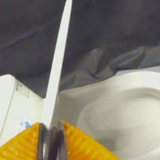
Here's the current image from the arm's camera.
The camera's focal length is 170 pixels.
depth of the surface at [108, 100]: 52.5 centimetres
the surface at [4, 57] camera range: 102.4 centimetres
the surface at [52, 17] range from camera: 83.7 centimetres
